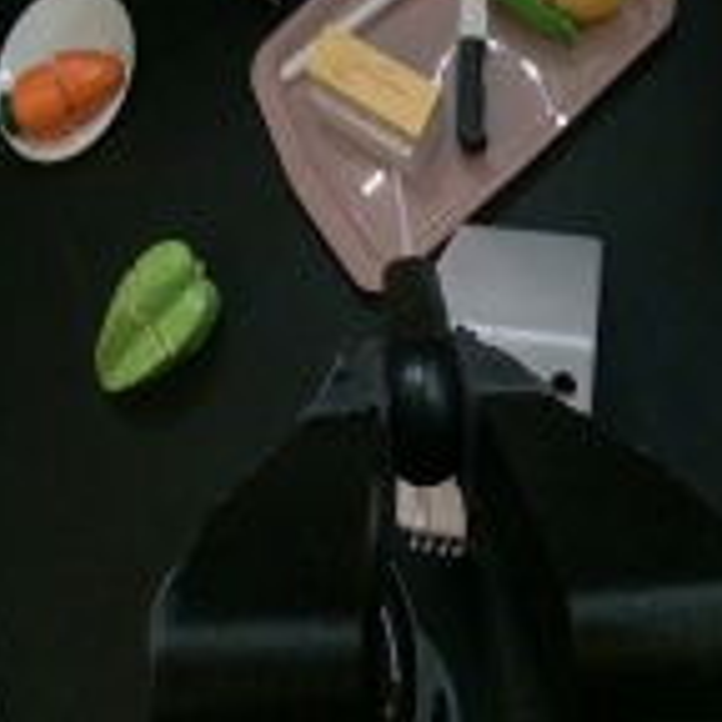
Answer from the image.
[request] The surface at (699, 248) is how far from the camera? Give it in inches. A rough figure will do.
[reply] The estimated depth of the surface at (699, 248) from the camera is 15in.
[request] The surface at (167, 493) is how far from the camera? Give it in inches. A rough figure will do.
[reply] The estimated depth of the surface at (167, 493) from the camera is 17in.
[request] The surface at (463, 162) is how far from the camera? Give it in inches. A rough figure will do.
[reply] The estimated depth of the surface at (463, 162) from the camera is 17in.
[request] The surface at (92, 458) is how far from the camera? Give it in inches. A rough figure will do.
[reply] The estimated depth of the surface at (92, 458) from the camera is 18in.
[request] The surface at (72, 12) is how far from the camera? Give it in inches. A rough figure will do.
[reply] The estimated depth of the surface at (72, 12) from the camera is 20in.
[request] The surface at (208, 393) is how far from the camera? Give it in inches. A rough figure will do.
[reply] The estimated depth of the surface at (208, 393) from the camera is 17in.
